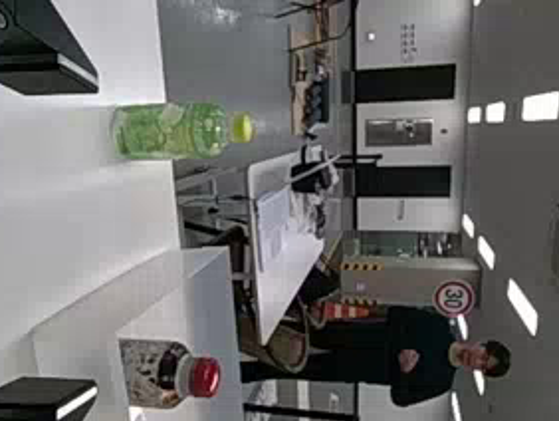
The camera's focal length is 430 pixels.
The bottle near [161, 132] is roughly 5.6 cm across.
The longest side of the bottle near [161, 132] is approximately 15.6 cm.
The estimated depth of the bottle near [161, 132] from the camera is 46.6 cm.
